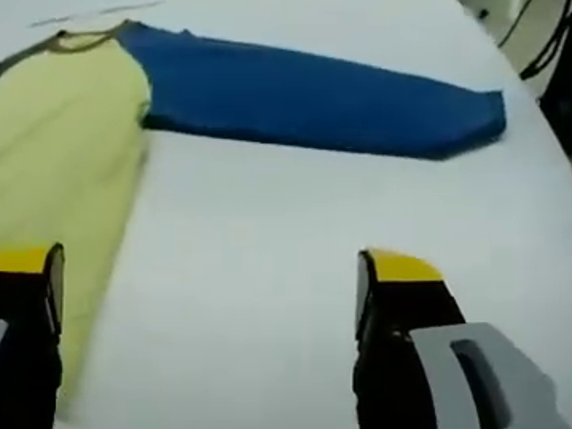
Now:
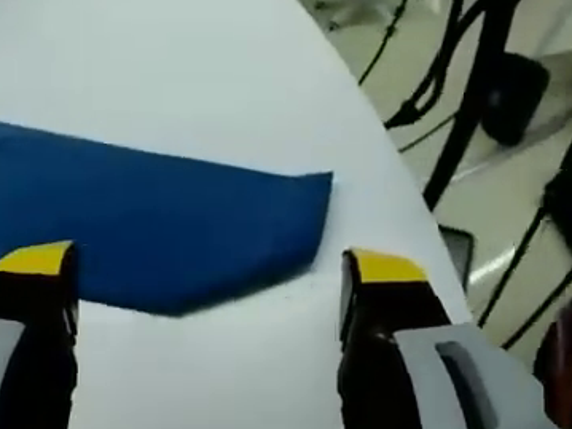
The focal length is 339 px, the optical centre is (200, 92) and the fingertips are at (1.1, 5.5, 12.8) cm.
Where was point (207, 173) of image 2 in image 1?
[402, 80]
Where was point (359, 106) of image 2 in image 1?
[501, 60]
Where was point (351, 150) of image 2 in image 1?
[506, 83]
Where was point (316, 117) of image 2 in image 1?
[474, 61]
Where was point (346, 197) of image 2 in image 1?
[510, 110]
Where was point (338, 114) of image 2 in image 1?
[488, 62]
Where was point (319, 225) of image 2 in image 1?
[496, 119]
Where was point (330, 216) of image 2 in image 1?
[500, 116]
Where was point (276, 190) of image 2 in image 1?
[459, 96]
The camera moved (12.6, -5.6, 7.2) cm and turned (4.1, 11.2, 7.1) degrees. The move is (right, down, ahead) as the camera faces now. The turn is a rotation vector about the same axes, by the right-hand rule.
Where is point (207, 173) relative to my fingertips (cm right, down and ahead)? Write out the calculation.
Same point in image 1: (402, 80)
Lens distortion: too large to triangulate
Depth ≈ 19.2 cm
Right of the camera = (x - centre x) × depth / focal length = (207 - 200) × 19.2 / 339 = 0.4 cm
Down from the camera = (y - centre y) × depth / focal length = (173 - 92) × 19.2 / 339 = 4.6 cm
Offset = (right, down, depth) - fingertips = (0.4, 4.6, 19.2) - (1.1, 5.5, 12.8) = (-0.7, -0.9, 6.4) cm
Between the fingers? no
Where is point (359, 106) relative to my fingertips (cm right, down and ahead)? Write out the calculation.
Same point in image 1: (501, 60)
Lens distortion: too large to triangulate
Depth ≈ 22.2 cm
Right of the camera ≈ 11.3 cm
Down from the camera ≈ 1.0 cm
Offset = (right, down, depth) - fingertips = (11.3, 1.0, 22.2) - (1.1, 5.5, 12.8) = (10.2, -4.5, 9.4) cm
Between the fingers? no
